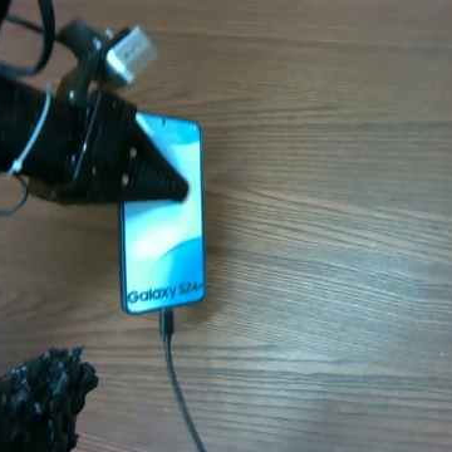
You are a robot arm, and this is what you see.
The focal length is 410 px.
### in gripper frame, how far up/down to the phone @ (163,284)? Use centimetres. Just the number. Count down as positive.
11.3

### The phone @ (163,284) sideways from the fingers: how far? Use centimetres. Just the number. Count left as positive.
10.0

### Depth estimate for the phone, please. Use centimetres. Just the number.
33.4

